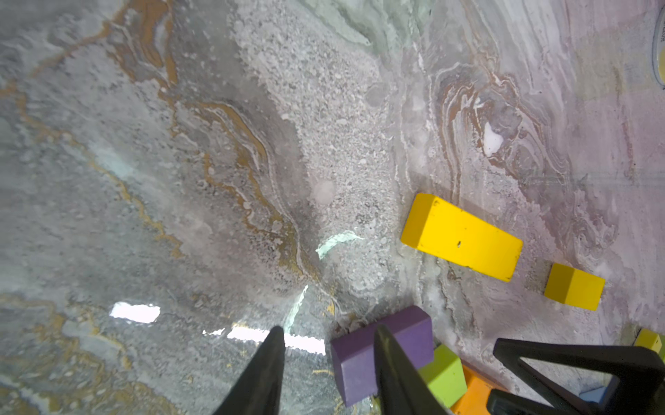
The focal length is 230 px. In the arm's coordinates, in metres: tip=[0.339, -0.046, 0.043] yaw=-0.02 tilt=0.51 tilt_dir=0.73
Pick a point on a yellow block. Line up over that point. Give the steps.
Yellow block: pixel (444, 231)
Going straight down, the gripper lands at: (307, 298)
Error right in the picture ≈ 0.076 m
Error up in the picture ≈ 0.031 m
Picture right, in the arm's axes = (cos(yaw), sin(yaw)) = (cos(-0.02), sin(-0.02)) = (1.000, -0.020)
Picture up, in the arm's axes = (-sin(yaw), cos(yaw)) = (0.020, 1.000)
Move = error right * picture right + error up * picture up = 0.076 * (1.000, -0.020) + 0.031 * (0.020, 1.000) = (0.077, 0.029) m
Target = tip + move = (0.339, -0.046) + (0.077, 0.029) = (0.416, -0.017) m
Distance to move = sqrt(0.077^2 + 0.029^2) = 0.082 m
Lined up before the move (within 0.02 m)? 0.082 >= 0.02, so no
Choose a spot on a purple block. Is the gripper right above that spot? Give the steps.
Purple block: pixel (409, 323)
Going straight down, the gripper lands at: (307, 298)
Error right in the picture ≈ 0.057 m
Error up in the picture ≈ -0.019 m
Picture right, in the arm's axes = (cos(yaw), sin(yaw)) = (cos(-0.02), sin(-0.02)) = (1.000, -0.020)
Picture up, in the arm's axes = (-sin(yaw), cos(yaw)) = (0.020, 1.000)
Move = error right * picture right + error up * picture up = 0.057 * (1.000, -0.020) + (-0.019) * (0.020, 1.000) = (0.057, -0.020) m
Target = tip + move = (0.339, -0.046) + (0.057, -0.020) = (0.396, -0.066) m
Distance to move = sqrt(0.057^2 + (-0.020)^2) = 0.060 m
Lined up (within 0.02 m)? 0.060 >= 0.02, so no
